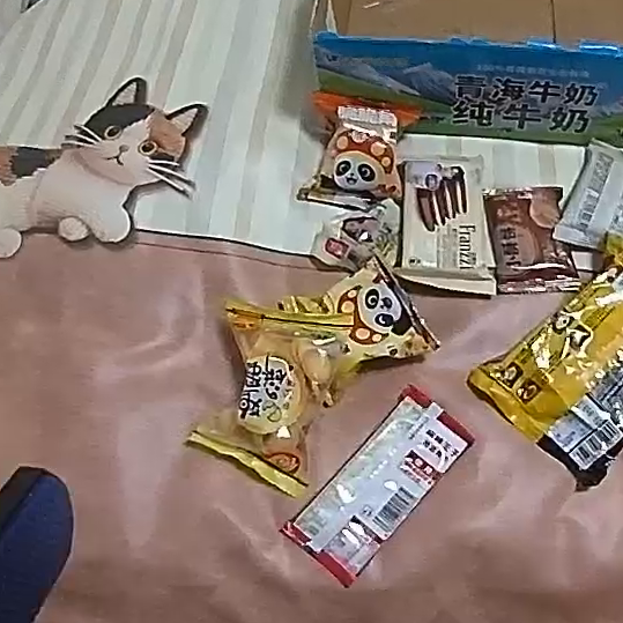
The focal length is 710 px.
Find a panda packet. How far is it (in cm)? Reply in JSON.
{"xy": [355, 175], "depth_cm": 56.7}
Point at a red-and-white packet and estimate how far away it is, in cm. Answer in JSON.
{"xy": [368, 498], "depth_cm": 48.9}
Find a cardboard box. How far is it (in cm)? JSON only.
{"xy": [535, 8], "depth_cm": 67.1}
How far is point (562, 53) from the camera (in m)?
0.50
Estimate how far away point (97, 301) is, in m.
0.52
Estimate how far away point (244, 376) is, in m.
0.51
